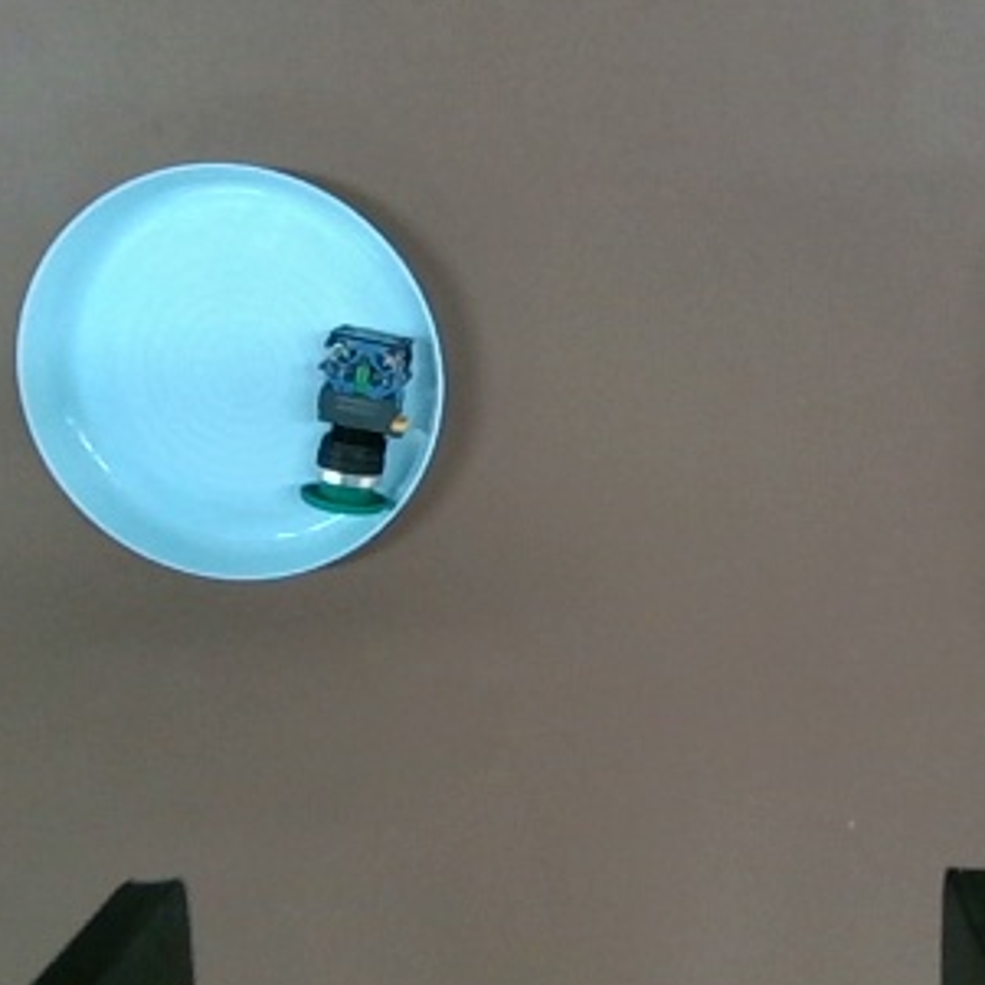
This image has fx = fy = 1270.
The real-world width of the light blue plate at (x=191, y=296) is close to 7.3 inches.
